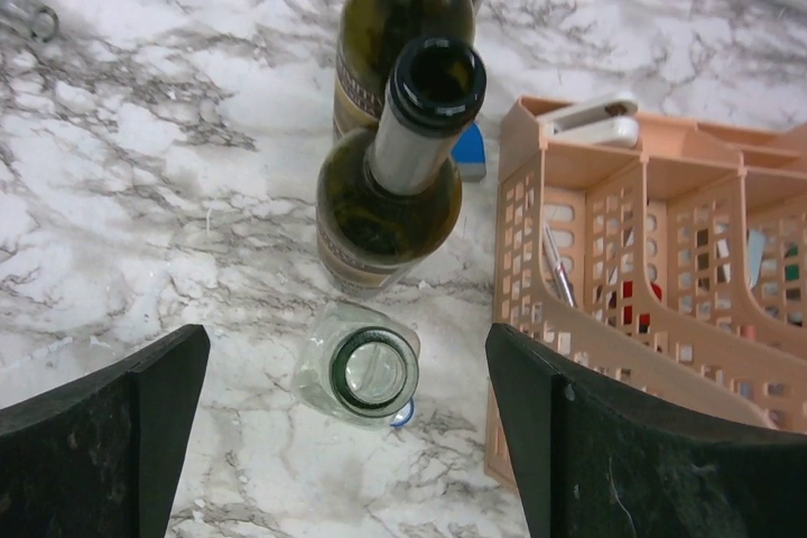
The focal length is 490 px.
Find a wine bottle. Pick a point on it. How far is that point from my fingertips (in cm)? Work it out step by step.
Where the fingertips would meet: at (348, 333), depth ~ 14.9 cm
Wine bottle: at (388, 182), depth ~ 19.8 cm
Ahead = object depth - fingertip depth = 19.8 - 14.9 = 4.9 cm
Right of the fingertips ~ 1.4 cm
Down from the fingertips ~ -5.5 cm
Distance = sqrt(ahead**2 + right**2 + down**2) = sqrt(4.9**2 + 1.4**2 + (-5.5)**2) = 7.5 cm
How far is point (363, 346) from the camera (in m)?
0.160
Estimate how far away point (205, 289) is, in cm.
41.0
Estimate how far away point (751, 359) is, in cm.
25.6
